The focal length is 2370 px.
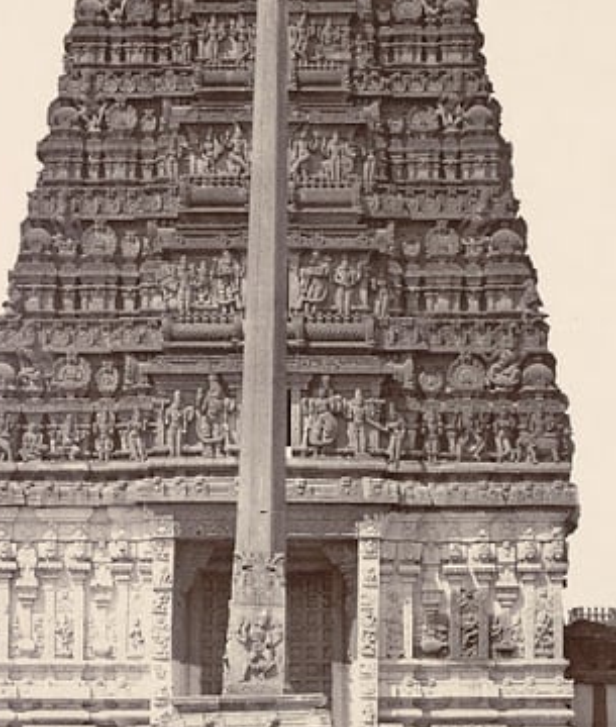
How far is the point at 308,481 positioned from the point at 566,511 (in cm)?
433

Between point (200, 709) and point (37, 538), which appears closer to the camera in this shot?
point (200, 709)

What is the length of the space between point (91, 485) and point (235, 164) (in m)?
6.08

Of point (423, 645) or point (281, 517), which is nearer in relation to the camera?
point (281, 517)

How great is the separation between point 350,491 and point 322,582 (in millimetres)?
2010

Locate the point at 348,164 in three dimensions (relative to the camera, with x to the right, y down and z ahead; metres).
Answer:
(0.70, -3.44, 40.85)

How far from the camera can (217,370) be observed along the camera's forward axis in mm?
39250

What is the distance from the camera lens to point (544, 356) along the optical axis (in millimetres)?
39942

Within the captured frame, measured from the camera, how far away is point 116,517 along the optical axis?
39.3m

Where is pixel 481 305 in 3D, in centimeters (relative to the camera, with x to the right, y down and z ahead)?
(298, -99, 4057)

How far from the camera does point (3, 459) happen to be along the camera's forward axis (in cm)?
3963

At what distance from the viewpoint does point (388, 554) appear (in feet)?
127

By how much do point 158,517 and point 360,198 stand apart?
21.7ft

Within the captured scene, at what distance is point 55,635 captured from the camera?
128 ft

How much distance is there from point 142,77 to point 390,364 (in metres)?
7.08

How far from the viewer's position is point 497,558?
128ft

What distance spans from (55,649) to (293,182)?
8.92 metres

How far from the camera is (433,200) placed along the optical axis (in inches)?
1618

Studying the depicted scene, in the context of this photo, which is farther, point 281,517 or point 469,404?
point 469,404

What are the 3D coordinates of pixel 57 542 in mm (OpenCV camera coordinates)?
(-4151, 2962, 39287)

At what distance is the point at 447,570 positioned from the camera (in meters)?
39.0
